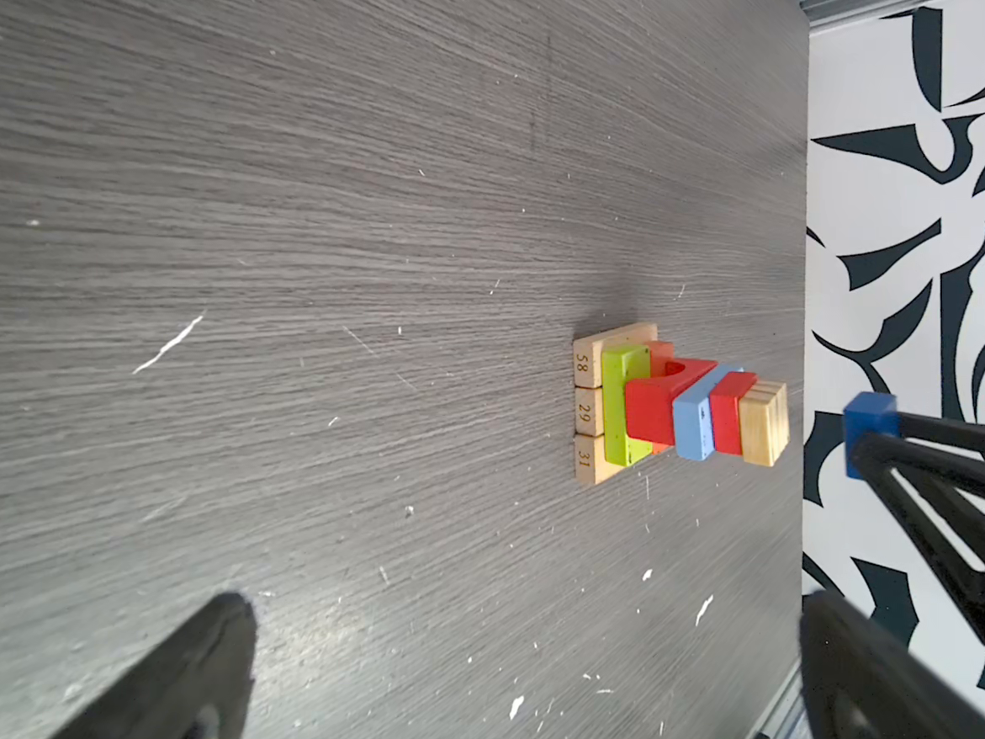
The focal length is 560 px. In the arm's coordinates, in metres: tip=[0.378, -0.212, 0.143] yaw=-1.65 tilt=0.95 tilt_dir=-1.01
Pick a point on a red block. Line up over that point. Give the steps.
Red block: pixel (732, 388)
Going straight down, the gripper lands at: (213, 491)
Offset right in the picture ~ 0.213 m
Offset up in the picture ~ 0.020 m
Picture right, in the arm's axes = (cos(yaw), sin(yaw)) = (cos(-1.65), sin(-1.65)) = (-0.079, -0.997)
Picture up, in the arm's axes = (-sin(yaw), cos(yaw)) = (0.997, -0.079)
Move = offset right * picture right + offset up * picture up = 0.213 * (-0.079, -0.997) + 0.020 * (0.997, -0.079) = (0.003, -0.214) m
New position = tip + move = (0.378, -0.212) + (0.003, -0.214) = (0.381, -0.426) m
Distance to move = sqrt(0.003**2 + (-0.214)**2) = 0.214 m
Lined up before the move (within 0.02 m)? 0.214 >= 0.02, so no
